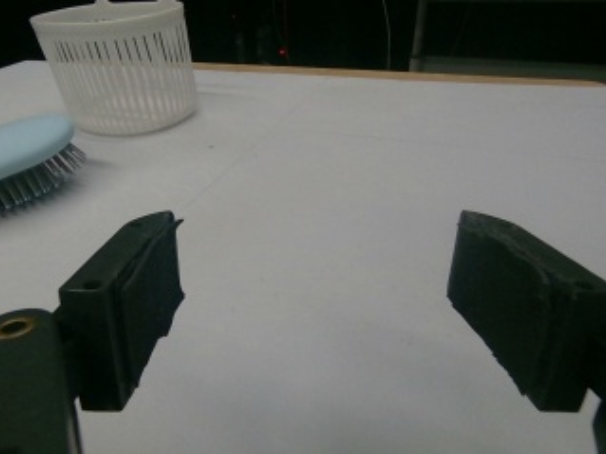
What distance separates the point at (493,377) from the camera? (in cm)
15 cm or so.
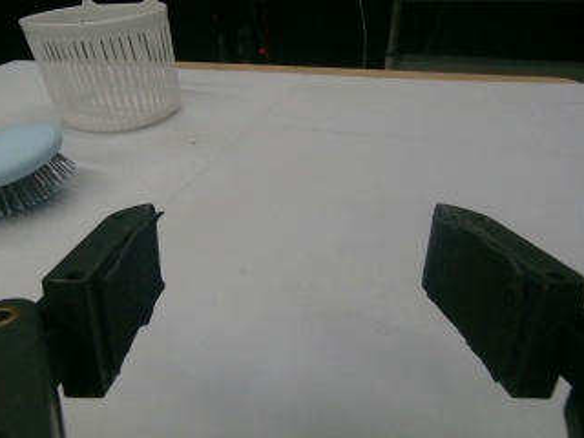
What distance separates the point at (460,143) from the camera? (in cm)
30 cm or so.
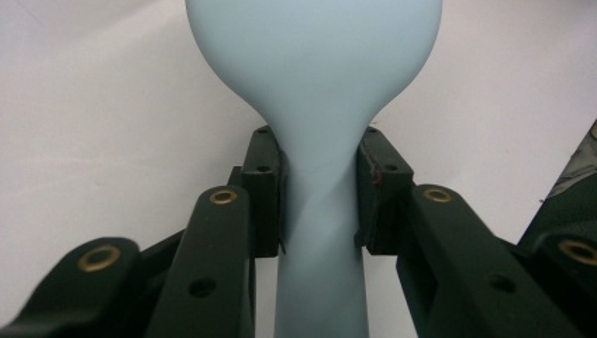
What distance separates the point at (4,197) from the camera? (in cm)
14 cm or so.
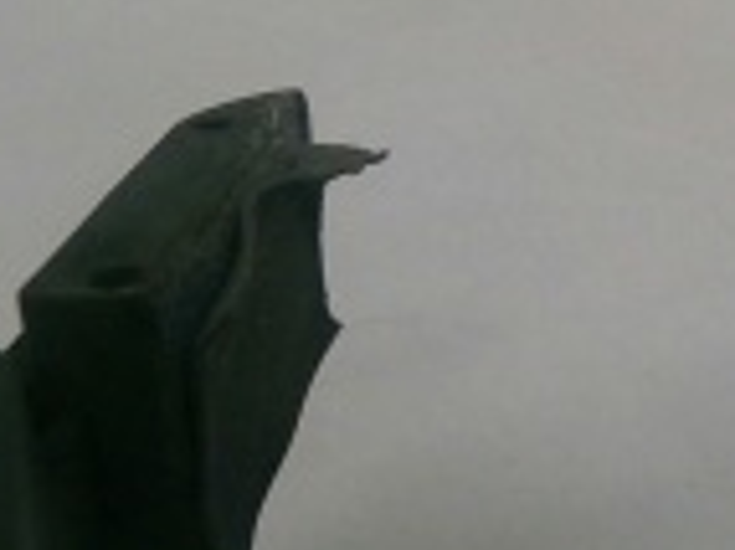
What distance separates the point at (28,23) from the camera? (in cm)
21 cm or so.
